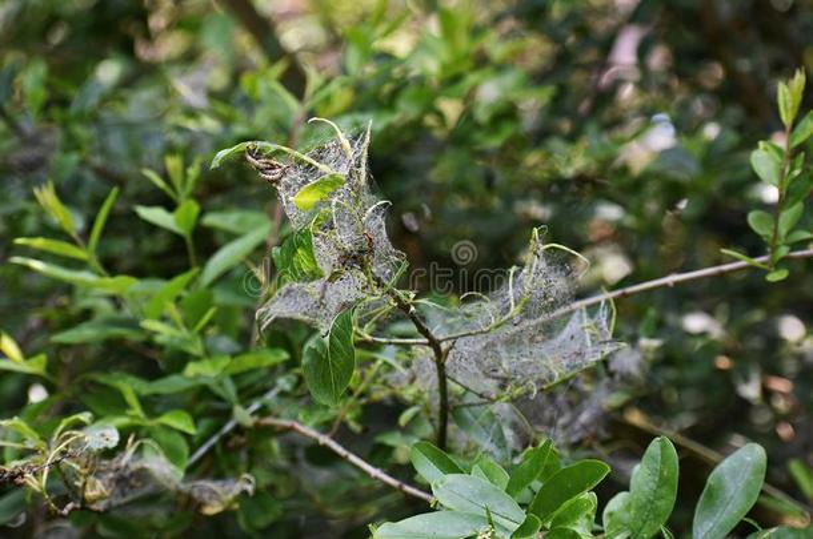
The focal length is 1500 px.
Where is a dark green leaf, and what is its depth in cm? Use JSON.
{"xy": [331, 361], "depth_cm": 70.3}
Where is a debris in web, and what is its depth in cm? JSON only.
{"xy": [335, 238], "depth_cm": 66.0}
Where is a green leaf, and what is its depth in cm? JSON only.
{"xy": [77, 276], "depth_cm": 85.0}
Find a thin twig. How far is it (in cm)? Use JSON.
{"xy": [345, 455], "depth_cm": 77.2}
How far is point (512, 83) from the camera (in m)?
1.09
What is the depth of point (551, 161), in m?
1.14
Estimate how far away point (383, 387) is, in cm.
83.3
